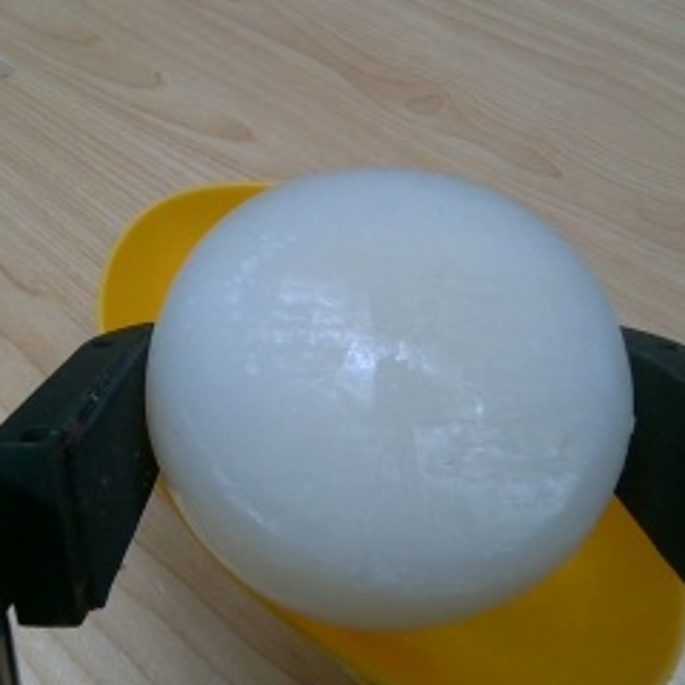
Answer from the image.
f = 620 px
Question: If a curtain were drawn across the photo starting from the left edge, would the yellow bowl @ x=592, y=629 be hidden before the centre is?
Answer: no

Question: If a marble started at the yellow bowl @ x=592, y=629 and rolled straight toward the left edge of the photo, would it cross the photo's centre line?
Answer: yes

